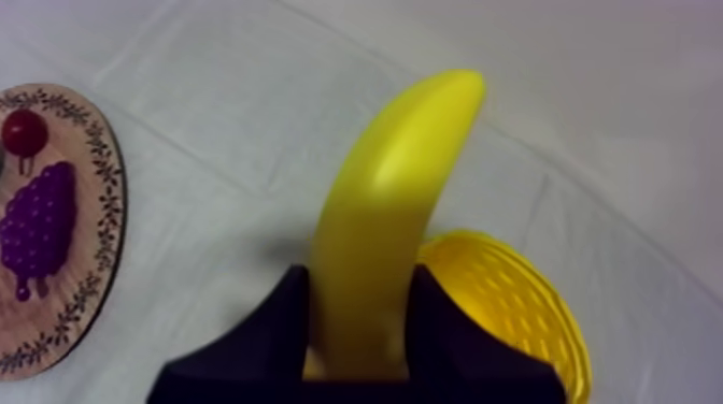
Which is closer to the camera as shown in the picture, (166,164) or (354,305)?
(354,305)

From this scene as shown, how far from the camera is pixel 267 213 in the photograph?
348 mm

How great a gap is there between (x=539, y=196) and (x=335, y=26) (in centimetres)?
27.7

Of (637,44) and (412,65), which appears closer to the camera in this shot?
(637,44)

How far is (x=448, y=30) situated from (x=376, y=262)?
0.32m

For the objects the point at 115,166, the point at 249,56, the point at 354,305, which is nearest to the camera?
the point at 354,305

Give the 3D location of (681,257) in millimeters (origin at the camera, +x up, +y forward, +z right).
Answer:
(-68, 418, 387)

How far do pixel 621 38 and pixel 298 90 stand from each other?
301mm

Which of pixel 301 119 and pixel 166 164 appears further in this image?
pixel 301 119

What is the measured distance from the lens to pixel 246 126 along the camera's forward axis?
0.37m

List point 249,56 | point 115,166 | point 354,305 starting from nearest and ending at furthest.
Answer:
1. point 354,305
2. point 115,166
3. point 249,56

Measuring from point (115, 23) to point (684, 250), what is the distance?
72.3 cm

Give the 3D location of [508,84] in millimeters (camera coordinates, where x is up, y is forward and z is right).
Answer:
(117, 385, 133)

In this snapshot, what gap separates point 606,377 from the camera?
0.36 meters

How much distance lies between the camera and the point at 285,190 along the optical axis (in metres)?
0.36

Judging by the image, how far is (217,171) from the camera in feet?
1.15

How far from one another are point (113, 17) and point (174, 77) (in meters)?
0.13

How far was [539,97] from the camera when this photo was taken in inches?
14.89

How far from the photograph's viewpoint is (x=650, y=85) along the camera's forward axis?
0.31 meters

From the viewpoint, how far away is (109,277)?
0.29m

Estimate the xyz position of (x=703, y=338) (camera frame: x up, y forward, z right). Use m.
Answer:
(-0.178, 0.400, 0.431)

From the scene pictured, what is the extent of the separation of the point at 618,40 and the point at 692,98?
0.09m

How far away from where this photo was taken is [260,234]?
13.45 inches
